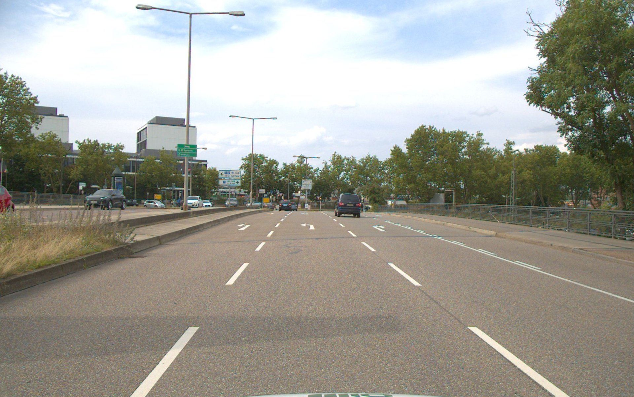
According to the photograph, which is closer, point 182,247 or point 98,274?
point 98,274

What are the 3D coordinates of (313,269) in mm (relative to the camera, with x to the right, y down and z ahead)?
(-178, 1487, 11203)

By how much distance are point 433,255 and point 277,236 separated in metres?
7.46

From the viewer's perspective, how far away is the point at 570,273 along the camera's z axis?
38.8 feet

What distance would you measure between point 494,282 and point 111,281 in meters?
7.10

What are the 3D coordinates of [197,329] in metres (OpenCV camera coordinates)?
(-1.47, 1.51, 6.30)

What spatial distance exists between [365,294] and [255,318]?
89.0 inches

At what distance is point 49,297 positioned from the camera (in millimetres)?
8149

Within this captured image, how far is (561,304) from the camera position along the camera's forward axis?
809cm

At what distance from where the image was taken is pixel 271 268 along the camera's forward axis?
37.6ft

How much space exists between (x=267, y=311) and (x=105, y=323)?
80.7 inches

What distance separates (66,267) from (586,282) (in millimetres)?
10098

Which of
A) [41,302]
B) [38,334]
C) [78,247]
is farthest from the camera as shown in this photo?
[78,247]

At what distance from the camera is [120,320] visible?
6.60 metres

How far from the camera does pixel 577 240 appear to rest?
19187mm

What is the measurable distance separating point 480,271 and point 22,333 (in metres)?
8.69

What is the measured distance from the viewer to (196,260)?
12.9 meters

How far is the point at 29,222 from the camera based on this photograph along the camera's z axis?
37.0 feet

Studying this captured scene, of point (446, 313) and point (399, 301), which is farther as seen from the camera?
point (399, 301)

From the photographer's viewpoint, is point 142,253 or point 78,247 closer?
point 78,247

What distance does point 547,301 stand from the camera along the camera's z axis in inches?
326

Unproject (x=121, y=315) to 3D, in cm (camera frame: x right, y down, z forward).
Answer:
(-260, 148, 693)

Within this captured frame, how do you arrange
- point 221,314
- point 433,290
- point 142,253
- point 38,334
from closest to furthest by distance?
point 38,334, point 221,314, point 433,290, point 142,253
